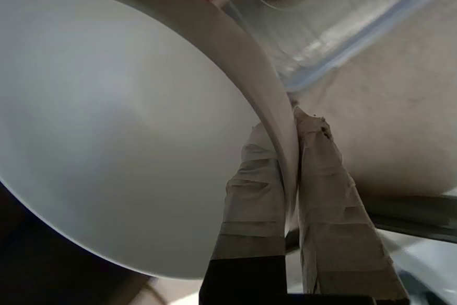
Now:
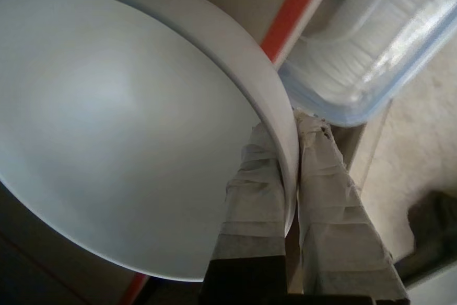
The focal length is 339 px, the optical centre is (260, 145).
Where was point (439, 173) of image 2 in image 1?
[346, 167]
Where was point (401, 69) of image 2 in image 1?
[335, 52]
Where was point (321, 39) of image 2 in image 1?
[275, 6]
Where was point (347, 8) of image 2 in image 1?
out of view
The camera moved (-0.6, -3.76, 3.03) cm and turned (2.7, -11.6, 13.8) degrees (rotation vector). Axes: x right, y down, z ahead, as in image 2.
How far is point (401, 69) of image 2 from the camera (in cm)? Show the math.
Match in image 1: (335, 52)
Lens distortion: small
With the camera's turn undone = (335, 52) rotated by (-2.7, 11.6, -13.8) degrees = (385, 39)
Disparity in y = 39 − 69 = -30 px
Pixels from centre = 39 − 145 = -106 px
Depth = (focal length × move down − pixels from centre × move ahead) ÷ disparity = (339 × (-3.76) − (-106) × 3.03) ÷ (-30) = (-1274.64 − (-321.18)) ÷ (-30) = -953.46 ÷ (-30) = 31.8 cm
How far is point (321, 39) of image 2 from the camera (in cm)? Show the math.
Match in image 1: (275, 6)
Lens distortion: small
With the camera's turn undone = (275, 6) rotated by (-2.7, 11.6, -13.8) degrees = (311, 14)
Disparity in y = 14 − 39 = -25 px
Pixels from centre = 14 − 145 = -131 px
Depth = (focal length × move down − pixels from centre × move ahead) ÷ disparity = (339 × (-3.76) − (-131) × 3.03) ÷ (-25) = (-1274.64 − (-396.93)) ÷ (-25) = -877.71 ÷ (-25) = 35.1 cm
